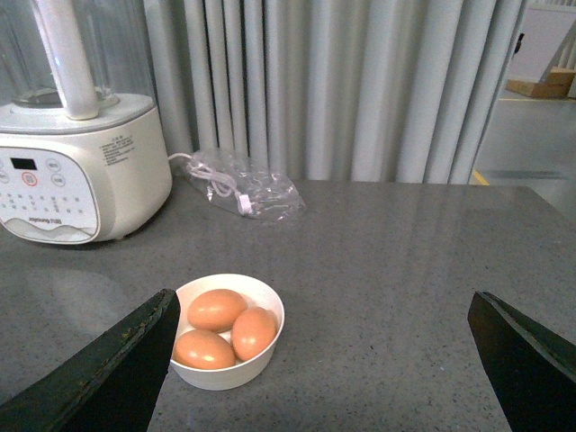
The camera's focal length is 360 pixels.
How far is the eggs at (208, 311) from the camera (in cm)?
36.0
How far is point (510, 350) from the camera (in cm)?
8.3
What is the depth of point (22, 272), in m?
0.461
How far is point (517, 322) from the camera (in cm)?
8.3
